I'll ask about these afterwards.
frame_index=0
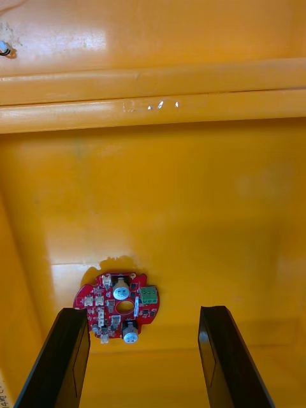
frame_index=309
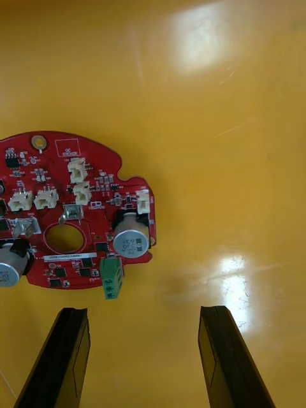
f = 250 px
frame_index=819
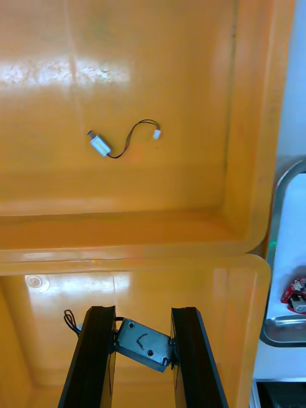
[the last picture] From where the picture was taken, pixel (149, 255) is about 23.8 centimetres away.
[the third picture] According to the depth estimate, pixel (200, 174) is 27.5 centimetres from the camera.
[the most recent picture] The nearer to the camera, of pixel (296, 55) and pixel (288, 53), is pixel (288, 53).
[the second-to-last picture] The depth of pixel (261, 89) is 11.2 centimetres.
